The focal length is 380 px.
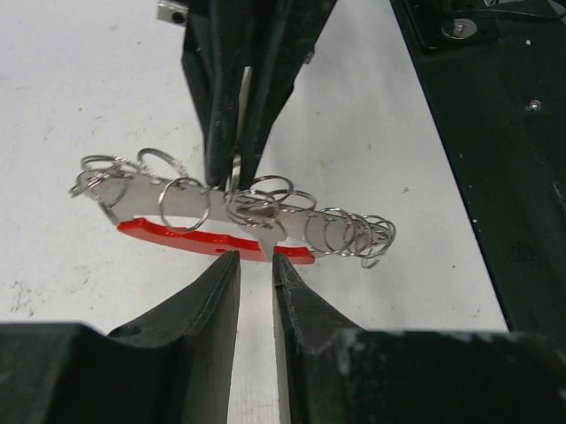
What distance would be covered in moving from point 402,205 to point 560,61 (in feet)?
0.651

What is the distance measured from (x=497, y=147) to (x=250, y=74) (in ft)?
0.779

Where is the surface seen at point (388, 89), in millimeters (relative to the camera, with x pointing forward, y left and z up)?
(350, -95, 111)

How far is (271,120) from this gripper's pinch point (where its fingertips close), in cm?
5.5

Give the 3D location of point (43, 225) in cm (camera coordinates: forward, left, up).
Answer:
(32.9, 21.2, -1.2)

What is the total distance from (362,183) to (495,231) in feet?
0.328

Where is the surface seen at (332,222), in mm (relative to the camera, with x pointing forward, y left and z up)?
(176, -23, -5)

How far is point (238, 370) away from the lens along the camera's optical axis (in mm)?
250

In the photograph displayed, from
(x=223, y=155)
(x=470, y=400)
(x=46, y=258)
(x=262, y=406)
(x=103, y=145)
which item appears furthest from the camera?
(x=103, y=145)

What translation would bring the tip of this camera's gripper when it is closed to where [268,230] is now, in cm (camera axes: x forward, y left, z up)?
(2.2, -0.4, 1.1)

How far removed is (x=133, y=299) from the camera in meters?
0.284

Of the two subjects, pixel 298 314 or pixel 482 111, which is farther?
pixel 482 111

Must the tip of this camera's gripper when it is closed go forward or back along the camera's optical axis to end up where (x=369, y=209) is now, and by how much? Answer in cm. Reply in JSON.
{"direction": "forward", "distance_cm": 14.6}

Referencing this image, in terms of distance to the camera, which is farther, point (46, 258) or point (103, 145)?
point (103, 145)

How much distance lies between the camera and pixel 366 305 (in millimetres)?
260

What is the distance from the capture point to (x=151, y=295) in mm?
284

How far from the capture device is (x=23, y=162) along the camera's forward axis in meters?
0.369

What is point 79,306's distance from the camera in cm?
28.7

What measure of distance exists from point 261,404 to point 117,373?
0.223 meters

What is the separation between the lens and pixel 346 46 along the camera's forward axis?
38.5cm

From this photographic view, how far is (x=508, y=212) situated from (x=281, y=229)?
0.194m

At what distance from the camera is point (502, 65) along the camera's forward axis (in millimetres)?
343

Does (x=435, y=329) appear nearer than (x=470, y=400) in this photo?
No

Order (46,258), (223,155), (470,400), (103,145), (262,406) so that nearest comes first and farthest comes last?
(470,400) → (223,155) → (262,406) → (46,258) → (103,145)

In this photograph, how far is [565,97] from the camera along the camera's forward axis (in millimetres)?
318

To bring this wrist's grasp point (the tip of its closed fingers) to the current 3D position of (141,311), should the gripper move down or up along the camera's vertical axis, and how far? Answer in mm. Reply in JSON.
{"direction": "down", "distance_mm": 55}

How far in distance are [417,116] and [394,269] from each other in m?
0.142
